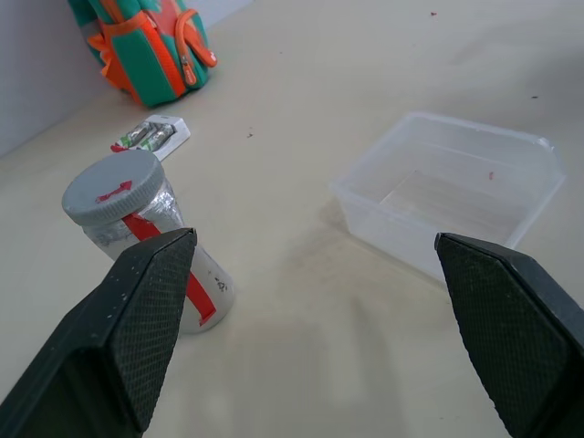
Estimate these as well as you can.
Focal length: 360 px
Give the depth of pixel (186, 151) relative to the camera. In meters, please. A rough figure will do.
0.43 meters.
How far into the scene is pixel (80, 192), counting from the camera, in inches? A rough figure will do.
7 inches.
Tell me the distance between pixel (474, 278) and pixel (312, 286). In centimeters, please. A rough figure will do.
16 centimeters.
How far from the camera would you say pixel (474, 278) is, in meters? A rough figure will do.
0.08 meters.
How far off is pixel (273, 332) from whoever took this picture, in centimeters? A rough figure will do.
22 centimeters.
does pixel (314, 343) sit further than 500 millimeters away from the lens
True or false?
False.
